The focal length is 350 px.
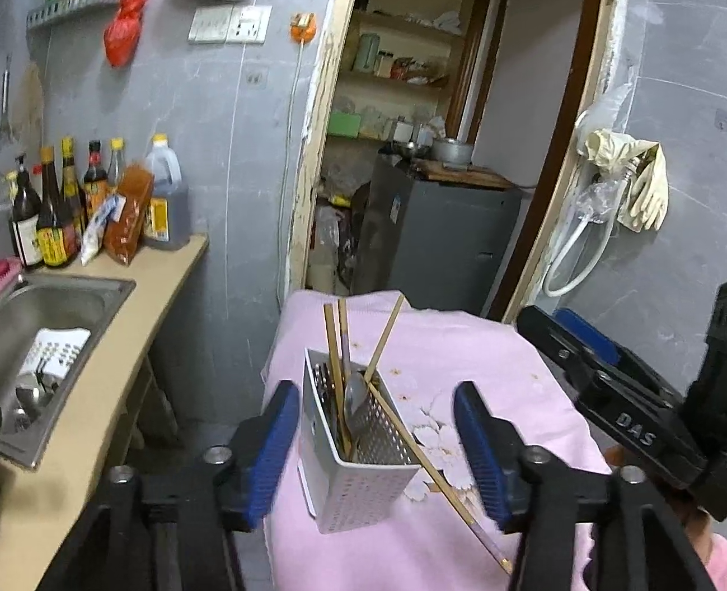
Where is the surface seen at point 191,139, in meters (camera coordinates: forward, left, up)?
(0.642, 0.386, 0.346)

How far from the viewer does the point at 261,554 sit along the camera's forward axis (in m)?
0.784

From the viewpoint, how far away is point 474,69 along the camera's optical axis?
5.211 ft

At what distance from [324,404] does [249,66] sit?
0.675 meters

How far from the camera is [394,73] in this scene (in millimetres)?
1690

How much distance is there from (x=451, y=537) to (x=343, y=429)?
18.3cm

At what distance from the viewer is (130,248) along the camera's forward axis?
1.990 feet

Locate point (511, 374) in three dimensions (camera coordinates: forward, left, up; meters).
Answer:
(0.553, -0.258, -0.138)

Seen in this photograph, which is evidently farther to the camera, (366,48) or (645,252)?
(366,48)

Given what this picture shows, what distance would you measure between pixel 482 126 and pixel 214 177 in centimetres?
150.8

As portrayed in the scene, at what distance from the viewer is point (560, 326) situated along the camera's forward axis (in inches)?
6.29

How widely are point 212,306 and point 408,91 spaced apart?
1.699m

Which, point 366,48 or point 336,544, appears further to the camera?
point 366,48

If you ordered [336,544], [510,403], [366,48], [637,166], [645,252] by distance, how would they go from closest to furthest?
[336,544] → [510,403] → [637,166] → [645,252] → [366,48]

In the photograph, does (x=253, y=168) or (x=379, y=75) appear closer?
(x=253, y=168)

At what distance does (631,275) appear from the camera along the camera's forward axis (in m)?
0.712

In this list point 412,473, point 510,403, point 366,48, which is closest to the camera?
point 412,473

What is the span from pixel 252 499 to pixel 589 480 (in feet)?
0.288

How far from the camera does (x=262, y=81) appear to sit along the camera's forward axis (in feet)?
1.976

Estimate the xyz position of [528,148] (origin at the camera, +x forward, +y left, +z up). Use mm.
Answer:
(1234, -687, 624)

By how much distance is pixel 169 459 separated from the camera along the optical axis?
980 mm

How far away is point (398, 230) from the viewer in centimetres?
125.1

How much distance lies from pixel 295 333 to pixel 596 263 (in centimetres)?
82.4
